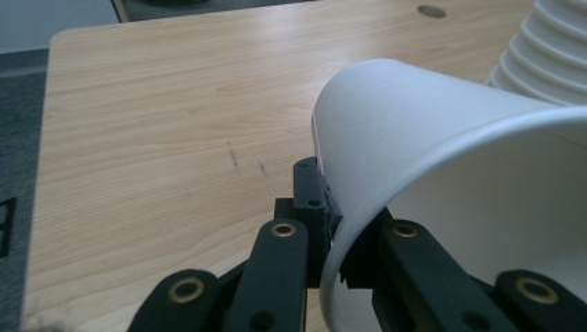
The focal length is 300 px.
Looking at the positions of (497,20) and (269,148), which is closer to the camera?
(269,148)

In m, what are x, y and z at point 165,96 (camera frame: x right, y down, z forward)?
(-0.131, -0.071, 0.308)

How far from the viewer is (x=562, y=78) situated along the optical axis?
197 millimetres

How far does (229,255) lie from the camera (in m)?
0.206

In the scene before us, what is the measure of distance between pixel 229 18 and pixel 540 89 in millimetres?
377

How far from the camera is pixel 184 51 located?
1.191ft

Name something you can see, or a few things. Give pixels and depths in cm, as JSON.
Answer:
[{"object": "cup", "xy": [429, 159], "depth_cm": 6.5}]

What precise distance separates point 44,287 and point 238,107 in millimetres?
206

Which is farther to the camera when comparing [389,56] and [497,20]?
[497,20]

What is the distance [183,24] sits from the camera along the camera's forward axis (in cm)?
40.7

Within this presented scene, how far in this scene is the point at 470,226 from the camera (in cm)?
14.3

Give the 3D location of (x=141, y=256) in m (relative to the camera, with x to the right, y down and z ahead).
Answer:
(-0.101, 0.062, 0.201)

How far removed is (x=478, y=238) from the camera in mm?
139

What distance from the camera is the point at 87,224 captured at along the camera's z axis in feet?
0.698

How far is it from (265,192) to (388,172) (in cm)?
17.7

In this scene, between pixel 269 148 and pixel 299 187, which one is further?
pixel 269 148

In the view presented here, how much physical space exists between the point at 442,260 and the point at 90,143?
11.44 inches

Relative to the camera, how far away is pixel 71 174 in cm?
23.8
